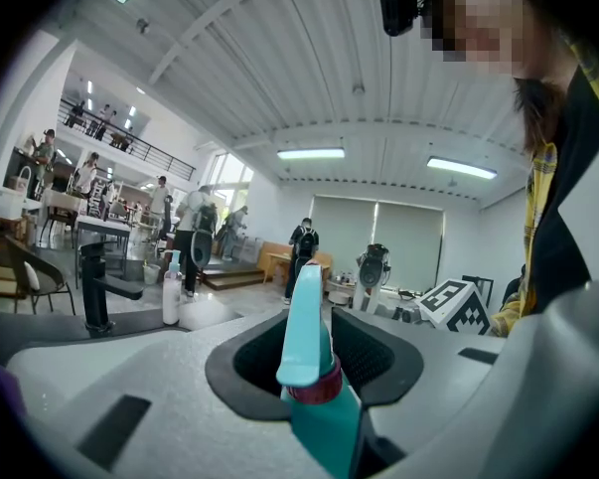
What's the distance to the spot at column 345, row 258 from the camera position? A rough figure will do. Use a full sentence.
The distance between the lens and the spot at column 345, row 258 is 3.8 m.

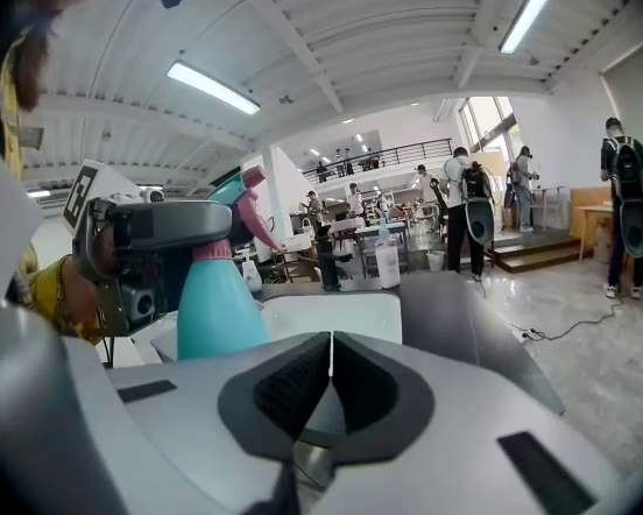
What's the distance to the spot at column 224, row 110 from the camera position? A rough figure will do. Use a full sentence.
The distance between the lens and the spot at column 224, row 110 is 1.9 m.

